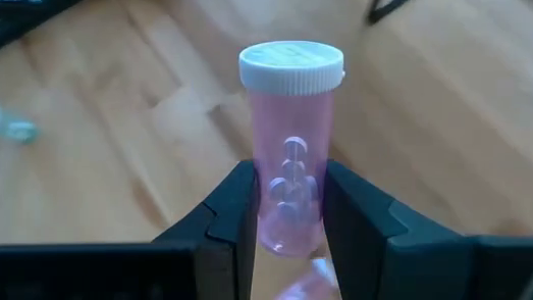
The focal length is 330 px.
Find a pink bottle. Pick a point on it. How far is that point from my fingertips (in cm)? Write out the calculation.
Where the fingertips would meet: at (291, 172), depth: about 10.9 cm
Pink bottle: at (289, 69), depth: about 8.0 cm
Ahead = object depth - fingertip depth = 8.0 - 10.9 = -2.9 cm
Right of the fingertips: about -0.3 cm
Down from the fingertips: about -3.0 cm
Straight-line distance = sqrt(ahead^2 + right^2 + down^2) = sqrt((-2.9)^2 + (-0.3)^2 + (-3.0)^2) = 4.2 cm
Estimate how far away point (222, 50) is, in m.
0.36
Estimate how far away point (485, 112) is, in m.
0.32
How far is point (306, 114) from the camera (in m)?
0.09
